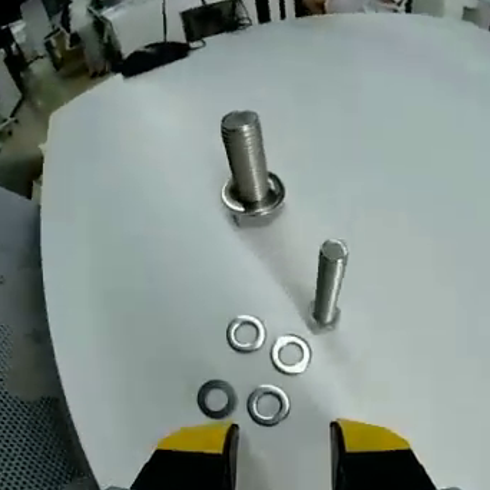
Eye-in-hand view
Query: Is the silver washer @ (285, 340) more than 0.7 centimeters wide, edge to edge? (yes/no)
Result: Yes
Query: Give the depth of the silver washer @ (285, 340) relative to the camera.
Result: Looking through the camera, the silver washer @ (285, 340) is about 0.144 meters away.
